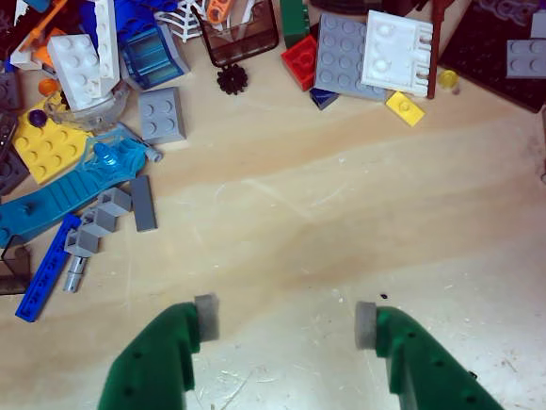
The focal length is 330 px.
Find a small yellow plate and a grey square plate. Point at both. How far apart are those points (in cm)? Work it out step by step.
Small yellow plate: at (406, 107), depth: about 14.7 cm
Grey square plate: at (162, 115), depth: about 14.6 cm
Gap in the image plane: about 10.9 cm
Depth gap = 14.7 - 14.6 = 0.1 cm
Straight-line distance = sqrt(gap in the image plane^2 + depth gap^2) = sqrt(10.9^2 + 0.1^2) = 10.9 cm
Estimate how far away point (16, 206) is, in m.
0.14
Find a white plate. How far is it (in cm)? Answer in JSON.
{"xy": [396, 52], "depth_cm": 14.3}
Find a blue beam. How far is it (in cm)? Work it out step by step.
Location: (47, 268)
Edge pixels: (24, 319), (77, 215)
Apparent span = sqrt((77 - 24)^2 + (319 - 215)^2) = 117 px
Physical span: about 5.1 cm
Depth = focal length * physical span / apparent span = 330 * 5.1 / 117 = 14.4 cm
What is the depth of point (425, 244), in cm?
14.2
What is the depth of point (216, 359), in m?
0.14
